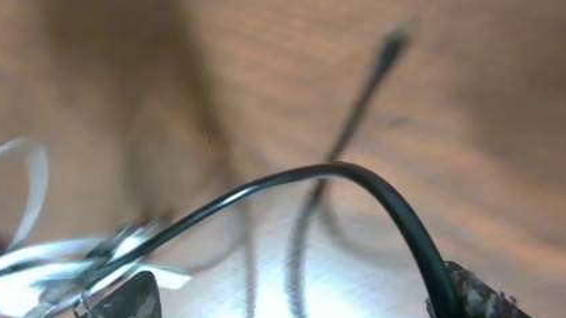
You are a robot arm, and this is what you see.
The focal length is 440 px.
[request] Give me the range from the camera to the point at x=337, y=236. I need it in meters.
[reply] 0.231 meters
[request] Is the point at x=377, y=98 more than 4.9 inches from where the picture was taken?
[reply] Yep
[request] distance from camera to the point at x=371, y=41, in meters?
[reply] 0.232 meters
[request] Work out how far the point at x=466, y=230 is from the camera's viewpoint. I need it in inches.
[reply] 8.2 inches
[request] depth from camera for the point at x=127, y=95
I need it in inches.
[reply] 11.3 inches
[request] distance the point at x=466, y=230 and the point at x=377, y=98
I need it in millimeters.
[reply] 79 millimeters
